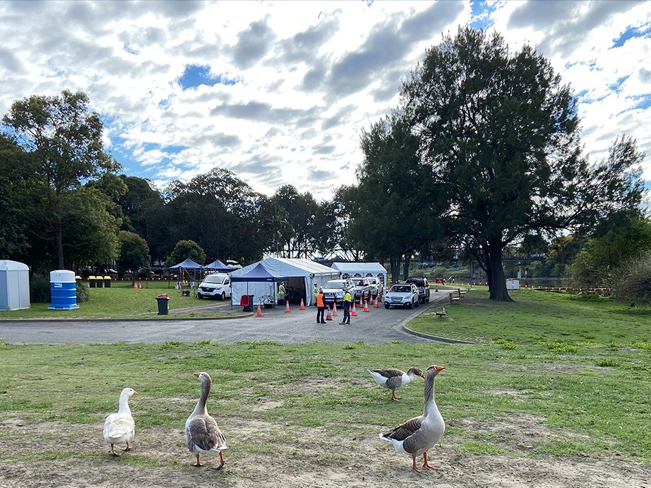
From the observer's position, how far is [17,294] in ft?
88.4

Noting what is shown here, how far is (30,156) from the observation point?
3255cm

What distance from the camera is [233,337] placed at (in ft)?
56.4

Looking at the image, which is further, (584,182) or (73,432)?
(584,182)

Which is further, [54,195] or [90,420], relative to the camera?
[54,195]

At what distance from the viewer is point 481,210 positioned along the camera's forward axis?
120ft

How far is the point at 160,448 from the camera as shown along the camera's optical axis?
578 centimetres

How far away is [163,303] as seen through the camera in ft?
83.7

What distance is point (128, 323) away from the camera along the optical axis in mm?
22314

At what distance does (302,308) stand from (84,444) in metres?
25.7

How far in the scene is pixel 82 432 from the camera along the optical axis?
6.31 meters

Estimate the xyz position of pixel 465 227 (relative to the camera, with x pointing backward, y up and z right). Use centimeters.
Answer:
(-3611, 113, 994)

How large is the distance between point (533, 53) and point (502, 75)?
276 cm

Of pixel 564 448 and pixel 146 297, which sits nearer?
pixel 564 448

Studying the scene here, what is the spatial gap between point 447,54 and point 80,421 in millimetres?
36997

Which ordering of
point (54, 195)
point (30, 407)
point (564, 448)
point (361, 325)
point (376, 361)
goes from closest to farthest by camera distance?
point (564, 448) → point (30, 407) → point (376, 361) → point (361, 325) → point (54, 195)

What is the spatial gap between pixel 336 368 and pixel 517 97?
31294 mm

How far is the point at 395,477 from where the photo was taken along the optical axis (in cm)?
505

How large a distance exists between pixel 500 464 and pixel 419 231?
32.3 meters

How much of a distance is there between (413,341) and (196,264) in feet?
132

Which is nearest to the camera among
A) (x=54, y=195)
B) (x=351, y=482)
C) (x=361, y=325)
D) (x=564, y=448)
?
(x=351, y=482)

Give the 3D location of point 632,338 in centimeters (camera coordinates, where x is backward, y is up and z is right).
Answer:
(-1801, -335, 1082)

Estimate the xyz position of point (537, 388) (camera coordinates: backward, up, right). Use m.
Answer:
(-8.86, -2.51, 3.69)
